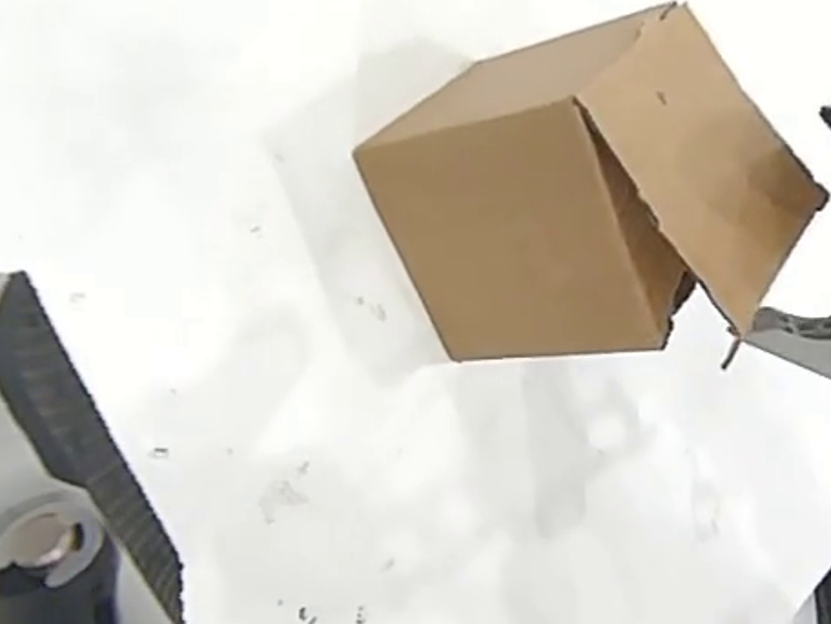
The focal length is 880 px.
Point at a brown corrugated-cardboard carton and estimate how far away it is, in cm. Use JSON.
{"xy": [556, 197], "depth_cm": 24.2}
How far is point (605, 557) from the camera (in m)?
0.370
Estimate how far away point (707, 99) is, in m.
0.268
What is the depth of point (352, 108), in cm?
26.8
